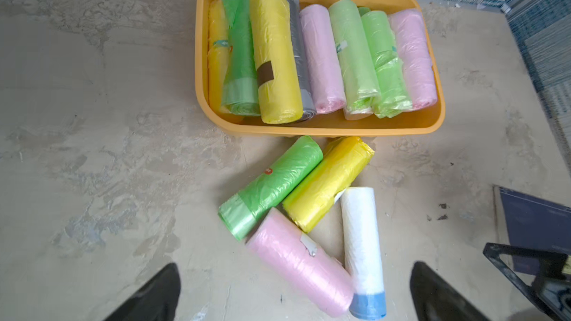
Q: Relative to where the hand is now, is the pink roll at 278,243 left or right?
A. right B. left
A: B. left
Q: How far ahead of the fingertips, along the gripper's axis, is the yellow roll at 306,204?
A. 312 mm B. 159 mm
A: B. 159 mm
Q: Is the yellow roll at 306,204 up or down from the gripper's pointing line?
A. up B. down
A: B. down
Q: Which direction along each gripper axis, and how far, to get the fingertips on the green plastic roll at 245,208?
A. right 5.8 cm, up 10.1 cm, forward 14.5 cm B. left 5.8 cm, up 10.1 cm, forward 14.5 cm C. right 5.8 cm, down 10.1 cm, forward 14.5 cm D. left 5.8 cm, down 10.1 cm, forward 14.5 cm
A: D. left 5.8 cm, down 10.1 cm, forward 14.5 cm
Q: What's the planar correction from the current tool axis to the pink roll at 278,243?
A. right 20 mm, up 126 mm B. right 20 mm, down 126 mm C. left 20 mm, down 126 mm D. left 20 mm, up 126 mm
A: C. left 20 mm, down 126 mm
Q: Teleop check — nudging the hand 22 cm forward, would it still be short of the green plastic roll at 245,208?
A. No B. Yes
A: A. No
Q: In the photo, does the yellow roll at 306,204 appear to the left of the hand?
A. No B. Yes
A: A. No
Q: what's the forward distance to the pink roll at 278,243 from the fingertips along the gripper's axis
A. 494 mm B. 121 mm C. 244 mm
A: B. 121 mm
